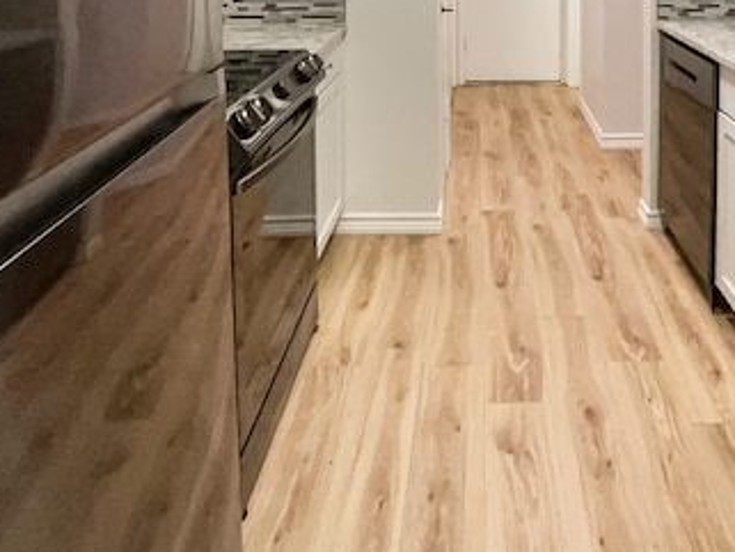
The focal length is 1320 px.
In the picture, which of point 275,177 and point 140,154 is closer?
point 140,154

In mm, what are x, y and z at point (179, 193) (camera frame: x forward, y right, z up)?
(1500, -210, 93)

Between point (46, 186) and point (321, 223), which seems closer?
point (46, 186)

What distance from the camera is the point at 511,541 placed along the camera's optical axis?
2679 millimetres

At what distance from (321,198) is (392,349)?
31.9 inches

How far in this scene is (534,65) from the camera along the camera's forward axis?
34.0 ft

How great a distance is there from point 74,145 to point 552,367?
2.80 metres

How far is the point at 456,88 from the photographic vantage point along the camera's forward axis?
1013cm

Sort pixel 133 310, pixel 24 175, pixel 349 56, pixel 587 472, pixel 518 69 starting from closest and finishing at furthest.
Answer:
pixel 24 175, pixel 133 310, pixel 587 472, pixel 349 56, pixel 518 69

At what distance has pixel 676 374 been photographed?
143 inches

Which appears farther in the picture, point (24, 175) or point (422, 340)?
point (422, 340)

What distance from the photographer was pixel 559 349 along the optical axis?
3.88 meters

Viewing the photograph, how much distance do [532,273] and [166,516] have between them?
3402mm

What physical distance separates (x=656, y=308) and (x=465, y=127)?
4.11 meters

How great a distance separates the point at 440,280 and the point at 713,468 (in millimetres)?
1813

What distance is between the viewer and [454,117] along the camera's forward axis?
28.4 ft

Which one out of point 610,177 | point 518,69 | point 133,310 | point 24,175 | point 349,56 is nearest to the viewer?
point 24,175

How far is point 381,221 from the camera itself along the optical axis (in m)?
5.34

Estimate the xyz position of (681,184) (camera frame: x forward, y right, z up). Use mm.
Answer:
(4631, 1120, 326)

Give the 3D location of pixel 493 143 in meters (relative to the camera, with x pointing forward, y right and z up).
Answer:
(7.59, 0.73, 0.77)

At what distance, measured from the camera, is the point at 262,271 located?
3.10 meters

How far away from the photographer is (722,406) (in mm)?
3374

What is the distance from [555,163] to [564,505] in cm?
424
